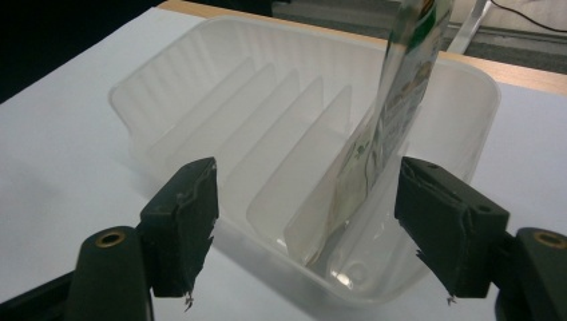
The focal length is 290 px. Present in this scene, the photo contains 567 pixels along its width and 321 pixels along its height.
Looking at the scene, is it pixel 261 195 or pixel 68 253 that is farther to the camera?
pixel 68 253

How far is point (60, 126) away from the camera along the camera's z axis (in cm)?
34.8

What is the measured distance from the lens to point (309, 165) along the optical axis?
0.730 feet

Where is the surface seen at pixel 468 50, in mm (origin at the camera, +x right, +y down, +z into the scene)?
(845, -501, 1312)

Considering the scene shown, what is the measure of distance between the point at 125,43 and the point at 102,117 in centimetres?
17.0

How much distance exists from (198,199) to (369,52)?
175 mm

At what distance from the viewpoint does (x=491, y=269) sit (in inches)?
2.69

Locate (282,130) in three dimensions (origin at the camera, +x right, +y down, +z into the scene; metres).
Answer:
(0.000, -0.023, 0.224)

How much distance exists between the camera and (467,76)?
17.0 centimetres

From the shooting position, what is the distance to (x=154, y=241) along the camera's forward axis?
67 millimetres

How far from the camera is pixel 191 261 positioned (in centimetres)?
7.4

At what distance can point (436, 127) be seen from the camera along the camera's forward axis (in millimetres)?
209

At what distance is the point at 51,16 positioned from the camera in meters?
0.68

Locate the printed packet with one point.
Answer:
[391,114]

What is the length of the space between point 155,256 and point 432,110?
0.20 meters

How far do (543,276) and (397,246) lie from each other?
0.529 feet

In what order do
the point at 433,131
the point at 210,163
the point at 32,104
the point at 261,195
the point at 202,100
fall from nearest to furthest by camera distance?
the point at 210,163, the point at 261,195, the point at 433,131, the point at 202,100, the point at 32,104

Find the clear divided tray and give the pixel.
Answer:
(201, 87)

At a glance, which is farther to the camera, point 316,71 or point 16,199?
point 16,199
